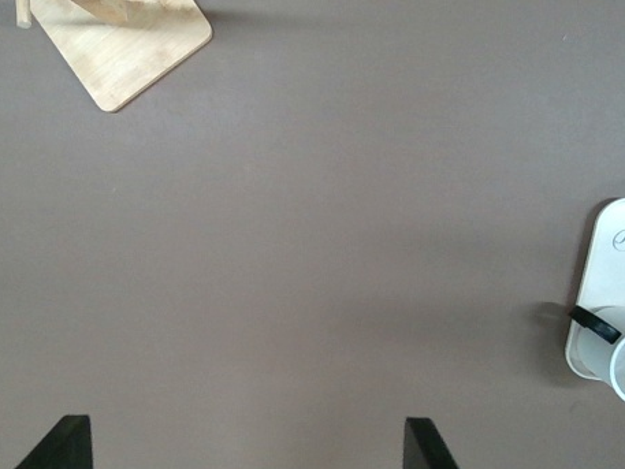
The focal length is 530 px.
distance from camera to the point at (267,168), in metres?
The camera is 0.623 m from the point at (267,168).
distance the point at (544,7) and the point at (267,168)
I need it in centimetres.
Estimated: 35.5 cm.
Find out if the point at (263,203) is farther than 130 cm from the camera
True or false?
False.
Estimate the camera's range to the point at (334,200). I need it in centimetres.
About 62.9 cm.
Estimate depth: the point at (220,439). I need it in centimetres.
It's roughly 66.8 cm from the lens.
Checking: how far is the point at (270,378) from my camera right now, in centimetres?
Depth: 65.8 cm.
